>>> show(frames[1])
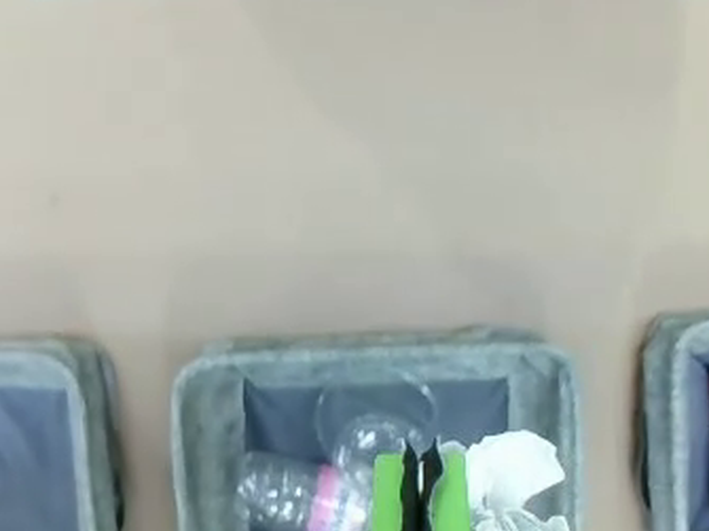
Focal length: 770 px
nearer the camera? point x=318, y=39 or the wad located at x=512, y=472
wad located at x=512, y=472
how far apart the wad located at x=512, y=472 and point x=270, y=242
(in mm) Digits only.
436
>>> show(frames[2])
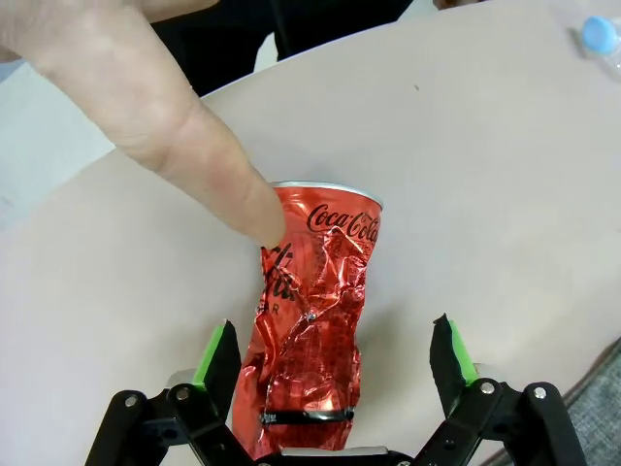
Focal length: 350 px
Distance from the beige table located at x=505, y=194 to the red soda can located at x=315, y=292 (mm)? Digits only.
136
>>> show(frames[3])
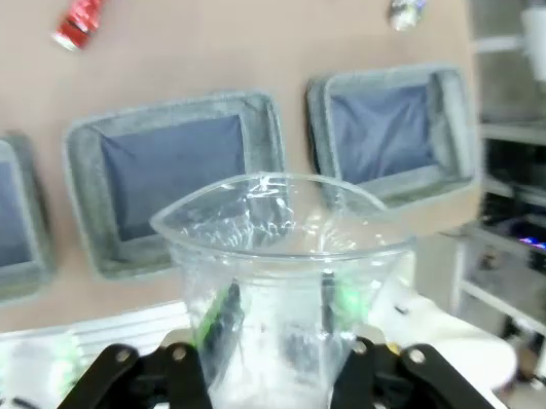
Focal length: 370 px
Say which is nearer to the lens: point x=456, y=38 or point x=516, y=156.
point x=456, y=38
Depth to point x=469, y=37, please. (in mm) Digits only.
663
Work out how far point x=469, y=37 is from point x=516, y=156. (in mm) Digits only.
1325
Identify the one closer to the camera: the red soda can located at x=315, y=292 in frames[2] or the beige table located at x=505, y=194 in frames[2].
red soda can
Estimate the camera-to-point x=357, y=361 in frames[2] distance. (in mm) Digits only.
141
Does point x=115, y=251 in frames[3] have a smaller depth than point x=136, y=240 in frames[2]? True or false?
false
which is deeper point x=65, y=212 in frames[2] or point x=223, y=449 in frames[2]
point x=65, y=212 in frames[2]
